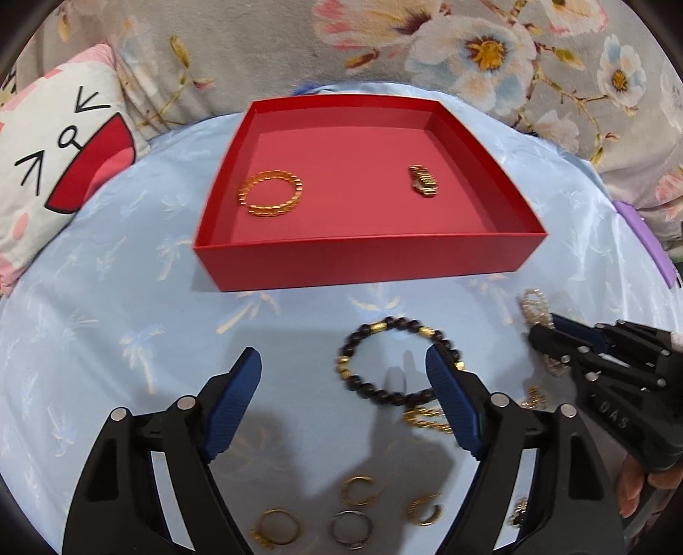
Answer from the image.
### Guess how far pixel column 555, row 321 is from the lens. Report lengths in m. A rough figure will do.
0.14 m

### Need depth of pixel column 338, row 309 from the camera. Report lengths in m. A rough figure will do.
0.16 m

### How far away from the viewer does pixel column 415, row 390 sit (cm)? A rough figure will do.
13 cm

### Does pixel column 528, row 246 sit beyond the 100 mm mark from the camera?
Yep

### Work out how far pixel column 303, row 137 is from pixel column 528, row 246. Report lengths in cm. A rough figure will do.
27 cm

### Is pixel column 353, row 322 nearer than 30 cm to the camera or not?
Yep

